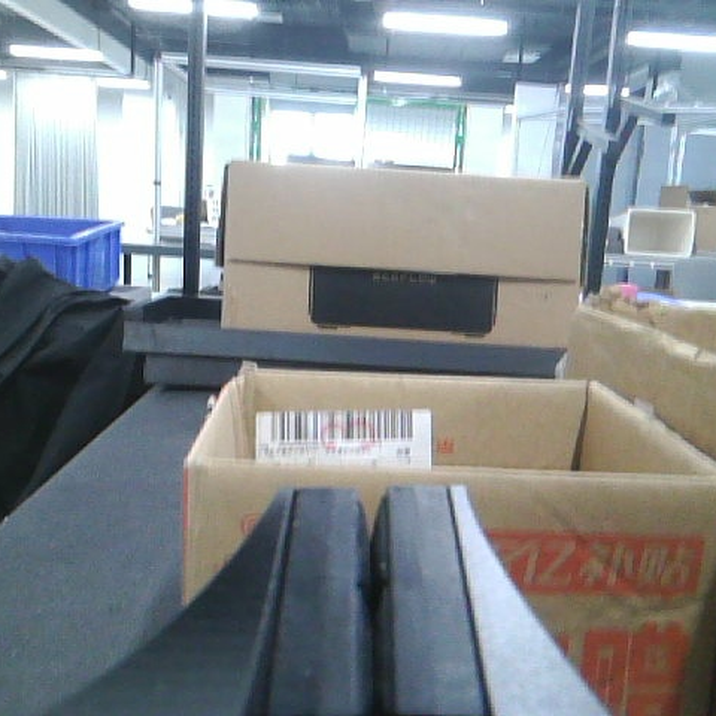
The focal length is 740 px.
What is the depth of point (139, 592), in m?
0.454
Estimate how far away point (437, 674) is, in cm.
6.7
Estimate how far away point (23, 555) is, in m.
0.501
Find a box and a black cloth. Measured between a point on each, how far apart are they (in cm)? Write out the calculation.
Box: at (336, 249), depth ≈ 94.6 cm
Black cloth: at (14, 369), depth ≈ 95.7 cm
Difference across the image ≈ 44.2 cm
Depth difference = 95.7 - 94.6 = 1.1 cm
Straight-line distance = sqrt(difference across the image^2 + depth difference^2) = sqrt(44.2^2 + 1.1^2) = 44.2 cm
